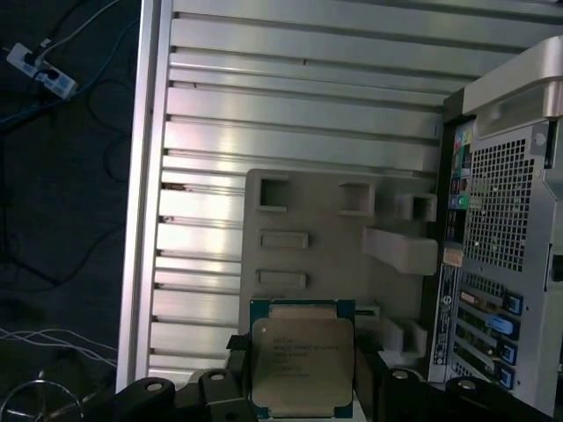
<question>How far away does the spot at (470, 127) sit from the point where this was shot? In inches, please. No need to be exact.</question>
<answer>14 in.</answer>
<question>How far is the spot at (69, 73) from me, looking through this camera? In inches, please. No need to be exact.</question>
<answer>47 in.</answer>
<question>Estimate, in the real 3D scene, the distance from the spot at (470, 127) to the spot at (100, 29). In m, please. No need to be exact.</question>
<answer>1.30 m.</answer>
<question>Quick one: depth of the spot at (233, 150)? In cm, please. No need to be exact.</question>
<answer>41 cm.</answer>
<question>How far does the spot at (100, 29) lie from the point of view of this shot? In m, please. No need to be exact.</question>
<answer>1.20 m.</answer>
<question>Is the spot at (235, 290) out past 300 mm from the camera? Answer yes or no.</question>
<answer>Yes.</answer>
